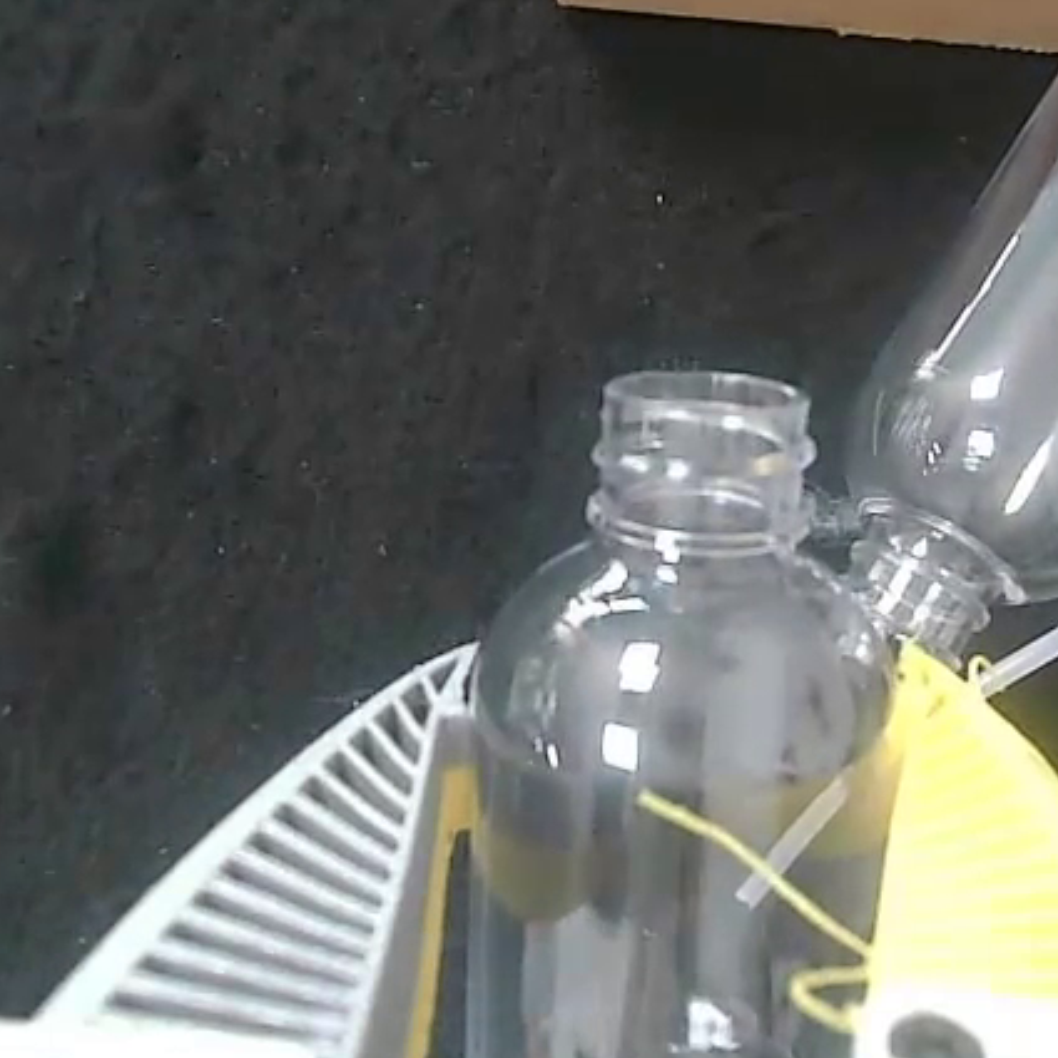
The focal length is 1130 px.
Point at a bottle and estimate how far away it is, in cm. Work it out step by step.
Location: (680, 658)
Edges: (475, 750), (878, 758)
Apparent size = sqrt((878 - 475)^2 + (758 - 750)^2) = 403 px
Real size: about 3.9 cm
Distance from the camera = focal length * real size / apparent size = 1130 * 3.9 / 403 = 10.9 cm
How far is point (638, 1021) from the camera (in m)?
0.107
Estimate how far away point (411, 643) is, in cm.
17.3
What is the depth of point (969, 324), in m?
0.150
